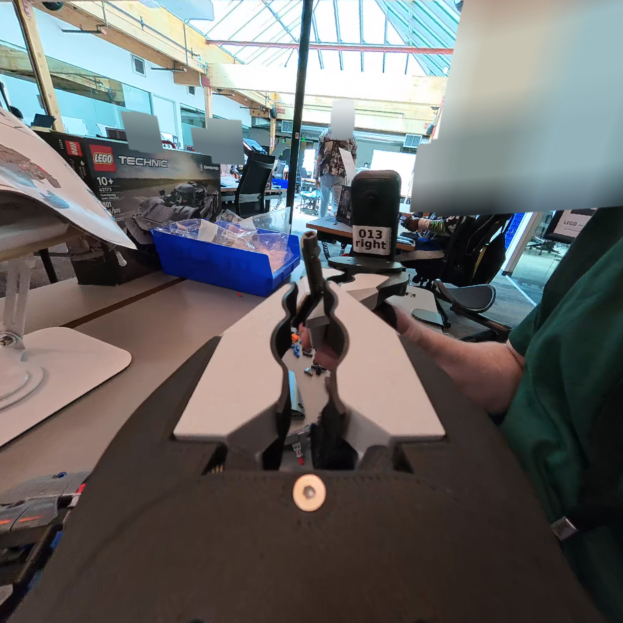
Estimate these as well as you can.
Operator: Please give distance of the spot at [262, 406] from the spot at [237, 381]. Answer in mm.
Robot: 12
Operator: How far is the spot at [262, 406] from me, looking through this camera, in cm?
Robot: 6.9
